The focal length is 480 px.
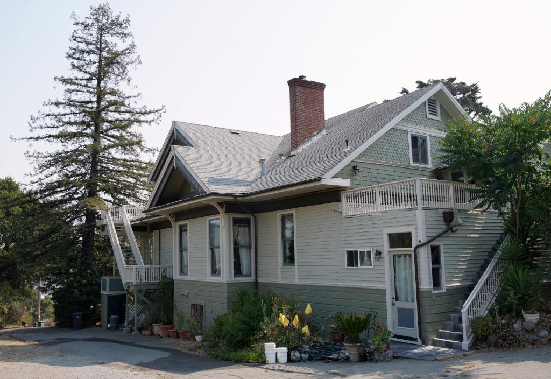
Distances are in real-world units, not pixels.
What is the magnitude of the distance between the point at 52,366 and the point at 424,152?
1343 cm

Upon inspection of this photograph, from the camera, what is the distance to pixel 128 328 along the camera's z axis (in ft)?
68.4

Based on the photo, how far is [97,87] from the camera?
30016 mm

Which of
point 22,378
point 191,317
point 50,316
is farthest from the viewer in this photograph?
point 50,316

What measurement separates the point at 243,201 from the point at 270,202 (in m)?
0.96

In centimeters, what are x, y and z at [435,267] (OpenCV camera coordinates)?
(400, 195, 1200)

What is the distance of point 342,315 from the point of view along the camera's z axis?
1188 cm

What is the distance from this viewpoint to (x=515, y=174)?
12.6 meters

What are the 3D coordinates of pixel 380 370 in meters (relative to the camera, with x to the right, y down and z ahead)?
(2.11, 3.66, 9.66)

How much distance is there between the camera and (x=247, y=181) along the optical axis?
17031 mm

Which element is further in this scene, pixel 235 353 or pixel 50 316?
pixel 50 316

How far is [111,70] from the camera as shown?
3120cm

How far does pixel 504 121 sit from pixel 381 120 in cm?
436

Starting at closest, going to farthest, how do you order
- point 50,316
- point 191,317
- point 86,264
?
point 191,317
point 86,264
point 50,316

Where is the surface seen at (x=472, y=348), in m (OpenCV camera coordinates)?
(4.48, 3.62, 10.91)

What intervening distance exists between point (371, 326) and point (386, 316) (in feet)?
1.64

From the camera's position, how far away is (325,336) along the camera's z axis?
1371cm

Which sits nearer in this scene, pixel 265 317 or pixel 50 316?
pixel 265 317

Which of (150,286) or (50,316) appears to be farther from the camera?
(50,316)

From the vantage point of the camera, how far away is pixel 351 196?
13531 millimetres

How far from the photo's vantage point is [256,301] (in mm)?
14742

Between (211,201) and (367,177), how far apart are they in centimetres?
508

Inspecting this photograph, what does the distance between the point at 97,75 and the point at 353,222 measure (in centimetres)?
2346
